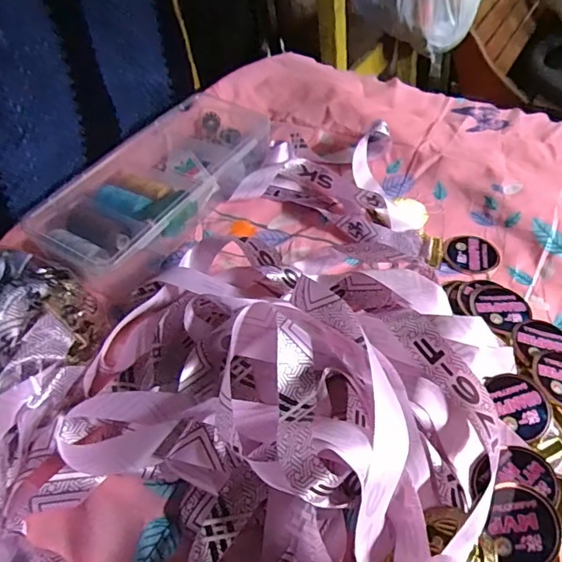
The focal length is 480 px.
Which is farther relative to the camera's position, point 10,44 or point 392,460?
point 10,44

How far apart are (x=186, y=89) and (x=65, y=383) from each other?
0.380 metres

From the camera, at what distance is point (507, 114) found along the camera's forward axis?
1.940 ft

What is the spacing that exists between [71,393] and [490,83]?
4.032 feet

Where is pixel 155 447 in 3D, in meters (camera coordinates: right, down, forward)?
(-0.078, 0.105, 0.305)

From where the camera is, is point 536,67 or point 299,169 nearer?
point 299,169

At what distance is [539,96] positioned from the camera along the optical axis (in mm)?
1207

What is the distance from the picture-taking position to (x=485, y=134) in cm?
56.6

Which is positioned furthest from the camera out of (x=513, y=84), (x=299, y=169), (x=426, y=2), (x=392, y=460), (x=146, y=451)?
(x=513, y=84)

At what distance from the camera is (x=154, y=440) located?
305 millimetres

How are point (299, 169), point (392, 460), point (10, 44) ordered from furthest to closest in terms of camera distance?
point (299, 169) → point (10, 44) → point (392, 460)

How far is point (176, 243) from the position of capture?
476 mm

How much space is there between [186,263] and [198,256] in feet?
0.043

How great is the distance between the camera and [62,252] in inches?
16.78

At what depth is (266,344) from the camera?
34.8 cm

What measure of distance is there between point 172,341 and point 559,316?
0.320 m

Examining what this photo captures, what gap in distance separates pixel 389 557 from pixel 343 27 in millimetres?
879

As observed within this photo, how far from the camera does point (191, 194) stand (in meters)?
0.462

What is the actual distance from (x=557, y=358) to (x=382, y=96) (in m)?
0.421

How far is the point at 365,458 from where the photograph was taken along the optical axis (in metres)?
0.264

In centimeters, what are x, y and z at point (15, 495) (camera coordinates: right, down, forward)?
(-16.5, 13.5, 30.9)

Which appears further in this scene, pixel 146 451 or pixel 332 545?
pixel 146 451

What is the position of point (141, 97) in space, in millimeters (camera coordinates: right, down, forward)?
(-143, -190, 526)
